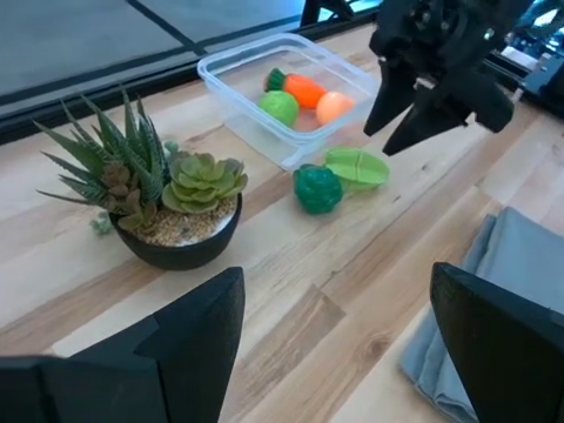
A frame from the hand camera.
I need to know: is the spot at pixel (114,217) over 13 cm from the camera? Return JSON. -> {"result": true}
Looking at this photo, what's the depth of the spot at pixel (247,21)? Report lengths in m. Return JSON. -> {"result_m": 2.655}
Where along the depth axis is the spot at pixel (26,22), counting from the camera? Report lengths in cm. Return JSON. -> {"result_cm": 220.9}
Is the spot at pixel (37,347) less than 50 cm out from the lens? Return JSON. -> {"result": true}
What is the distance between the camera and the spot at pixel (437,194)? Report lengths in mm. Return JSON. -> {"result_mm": 444}
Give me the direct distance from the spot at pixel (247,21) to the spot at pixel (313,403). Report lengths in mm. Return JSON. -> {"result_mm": 2802}
